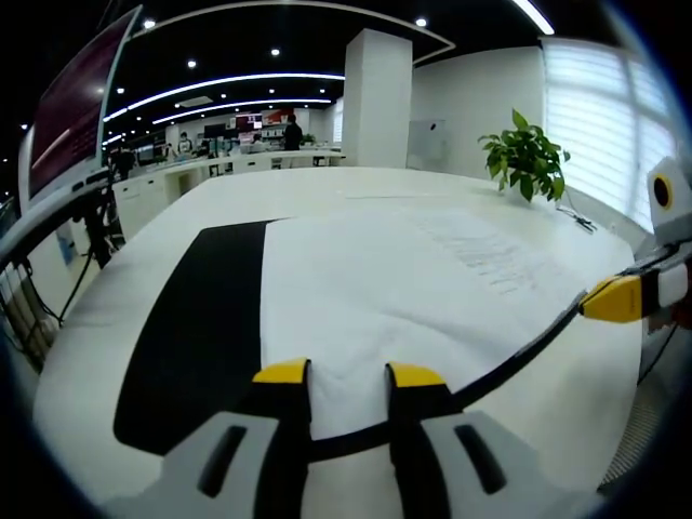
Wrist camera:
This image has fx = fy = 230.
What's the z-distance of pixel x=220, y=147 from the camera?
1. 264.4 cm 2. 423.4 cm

2

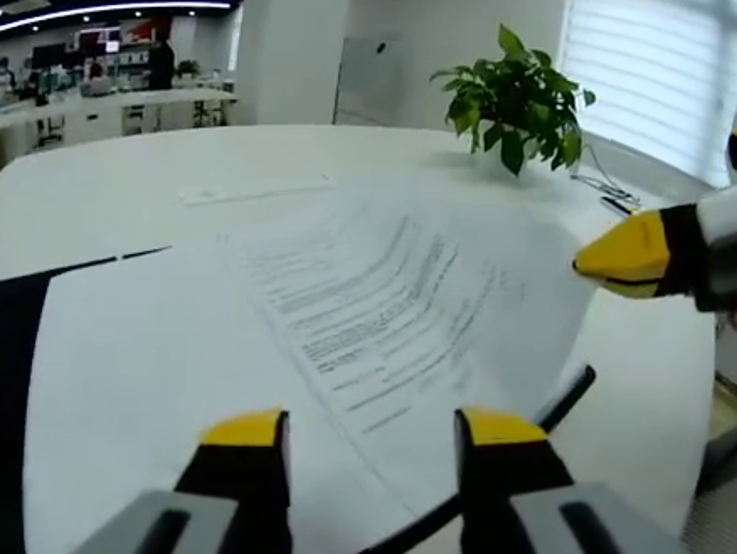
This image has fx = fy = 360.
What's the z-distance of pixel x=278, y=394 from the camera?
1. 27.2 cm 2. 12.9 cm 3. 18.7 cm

3

